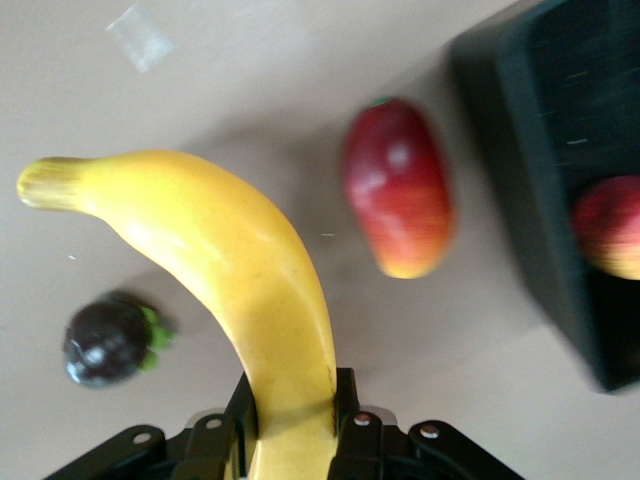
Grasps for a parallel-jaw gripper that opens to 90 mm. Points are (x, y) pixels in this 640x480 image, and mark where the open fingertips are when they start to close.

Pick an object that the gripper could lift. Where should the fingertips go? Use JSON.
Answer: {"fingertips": [[58, 309], [174, 359]]}

